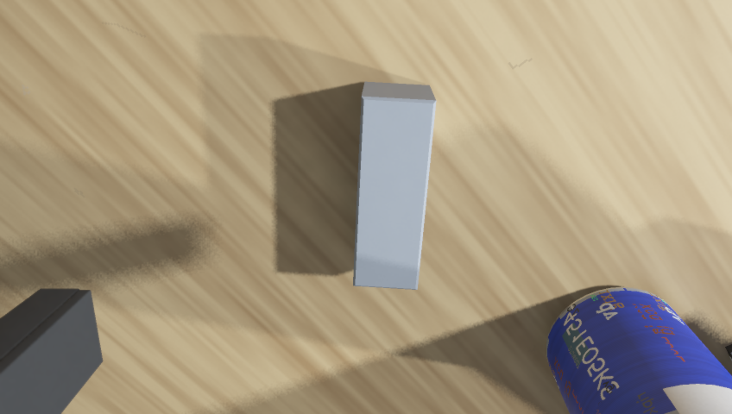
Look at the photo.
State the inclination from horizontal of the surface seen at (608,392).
~90 deg.
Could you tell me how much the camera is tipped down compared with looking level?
~67 deg.
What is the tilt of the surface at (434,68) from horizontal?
~0 deg.
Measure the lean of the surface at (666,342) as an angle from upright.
~0 deg.
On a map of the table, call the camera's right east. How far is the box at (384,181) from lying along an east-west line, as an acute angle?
~87 deg.
